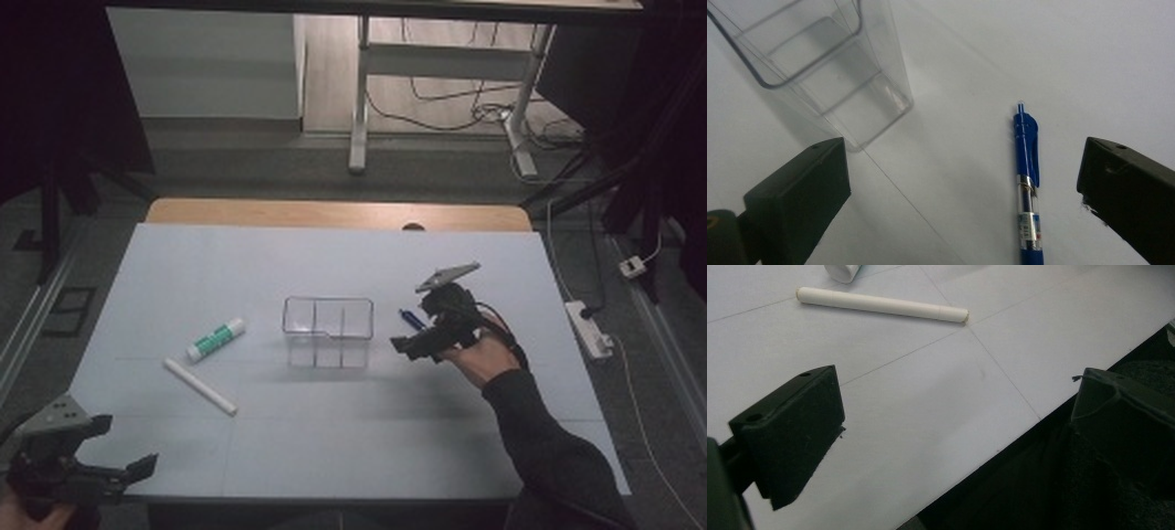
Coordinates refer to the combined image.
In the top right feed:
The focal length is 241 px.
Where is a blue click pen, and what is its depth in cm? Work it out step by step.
Location: (1027, 182)
Endpoints: (1018, 184), (1038, 183)
Span in the image = √((1038 - 1018)² + (184 - 183)²) = 20 px
Actual span ≈ 1.3 cm
Distance from the camera = focal length · actual span / span in the image = 241 · 1.3 / 20 = 15.7 cm
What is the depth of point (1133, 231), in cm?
7.0
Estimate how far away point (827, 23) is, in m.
0.22
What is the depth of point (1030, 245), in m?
0.14
